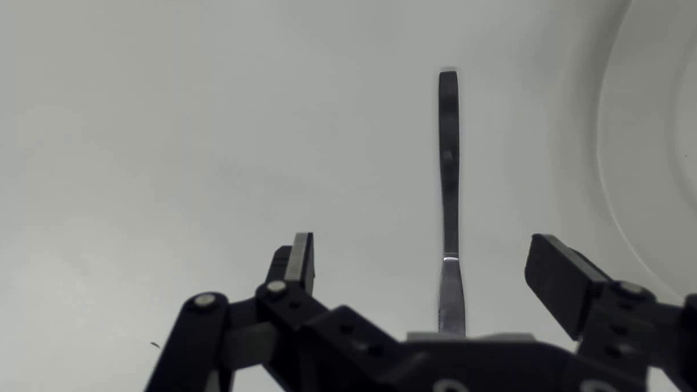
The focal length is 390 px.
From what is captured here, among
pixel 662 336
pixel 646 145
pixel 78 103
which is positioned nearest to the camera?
pixel 662 336

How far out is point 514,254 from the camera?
24.7 centimetres

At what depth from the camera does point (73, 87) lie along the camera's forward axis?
0.262m

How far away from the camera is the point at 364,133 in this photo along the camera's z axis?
0.244 metres

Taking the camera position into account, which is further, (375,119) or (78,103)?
(78,103)

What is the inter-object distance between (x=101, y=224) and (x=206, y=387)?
0.255 meters

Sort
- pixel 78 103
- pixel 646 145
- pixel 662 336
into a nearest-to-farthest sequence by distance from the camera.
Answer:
1. pixel 662 336
2. pixel 646 145
3. pixel 78 103

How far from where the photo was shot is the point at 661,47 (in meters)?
0.208

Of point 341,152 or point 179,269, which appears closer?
point 341,152

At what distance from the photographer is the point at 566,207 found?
0.237 meters

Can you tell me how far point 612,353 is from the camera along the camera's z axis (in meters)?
0.084

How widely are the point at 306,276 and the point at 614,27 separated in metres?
0.216

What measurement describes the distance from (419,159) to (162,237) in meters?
0.186

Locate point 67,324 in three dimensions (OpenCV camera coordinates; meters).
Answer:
(-0.219, 0.100, 0.302)

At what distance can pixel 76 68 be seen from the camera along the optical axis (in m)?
0.259

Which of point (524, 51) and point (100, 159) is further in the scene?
point (100, 159)

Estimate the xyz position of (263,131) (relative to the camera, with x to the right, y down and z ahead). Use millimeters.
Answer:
(-55, -42, 252)

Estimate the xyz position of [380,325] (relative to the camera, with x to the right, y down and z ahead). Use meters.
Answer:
(0.022, 0.089, 0.270)

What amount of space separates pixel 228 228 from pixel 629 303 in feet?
0.742

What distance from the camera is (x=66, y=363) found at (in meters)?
0.310

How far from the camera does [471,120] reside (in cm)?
23.5

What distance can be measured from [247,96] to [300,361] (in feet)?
0.628

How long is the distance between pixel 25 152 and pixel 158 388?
0.943ft
